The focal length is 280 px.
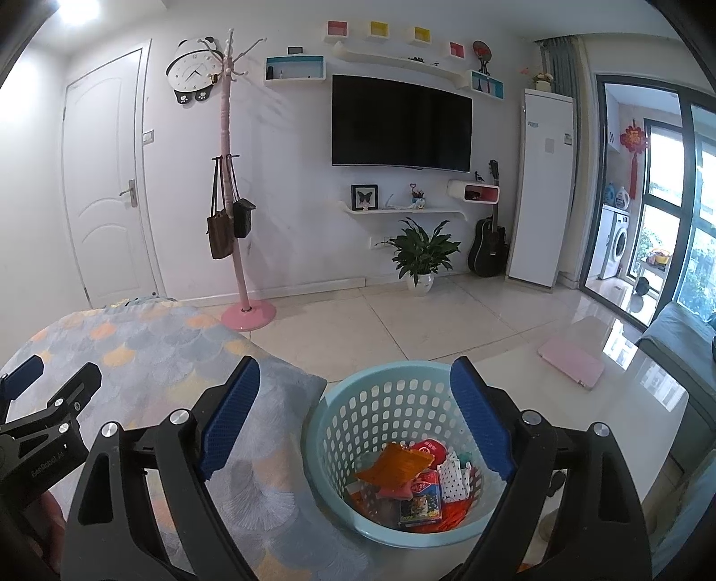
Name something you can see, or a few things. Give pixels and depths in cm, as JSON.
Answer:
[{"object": "wall television", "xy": [400, 123], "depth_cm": 155.7}, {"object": "light-blue laundry basket", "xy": [331, 429], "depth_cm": 31.7}, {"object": "pink mat", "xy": [573, 362], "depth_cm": 68.5}, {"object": "trash", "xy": [416, 482], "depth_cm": 32.8}, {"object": "potted plant", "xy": [423, 254], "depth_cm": 172.6}, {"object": "guitar", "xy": [490, 246], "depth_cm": 214.3}]

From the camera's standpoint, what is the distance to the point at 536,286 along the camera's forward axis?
2.079 m

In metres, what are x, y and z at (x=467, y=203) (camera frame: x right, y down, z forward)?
(0.886, -0.704, 2.012)

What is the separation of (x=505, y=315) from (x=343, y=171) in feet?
4.770

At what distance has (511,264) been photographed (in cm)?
211.8

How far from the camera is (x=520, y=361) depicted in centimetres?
72.0

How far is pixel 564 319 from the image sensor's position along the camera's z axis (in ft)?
5.282

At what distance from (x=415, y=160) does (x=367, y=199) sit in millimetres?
440

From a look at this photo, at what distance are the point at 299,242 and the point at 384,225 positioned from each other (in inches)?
24.05

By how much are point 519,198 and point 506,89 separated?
1.007 metres

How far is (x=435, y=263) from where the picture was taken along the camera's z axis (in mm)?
1788

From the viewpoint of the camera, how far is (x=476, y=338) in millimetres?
1494

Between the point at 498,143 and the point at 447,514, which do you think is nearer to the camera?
the point at 447,514

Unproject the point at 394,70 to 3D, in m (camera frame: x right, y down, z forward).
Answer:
(0.252, -1.503, 1.425)

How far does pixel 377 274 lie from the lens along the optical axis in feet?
6.769

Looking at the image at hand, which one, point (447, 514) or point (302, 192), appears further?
point (302, 192)

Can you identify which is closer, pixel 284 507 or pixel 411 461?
pixel 284 507

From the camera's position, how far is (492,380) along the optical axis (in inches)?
26.10
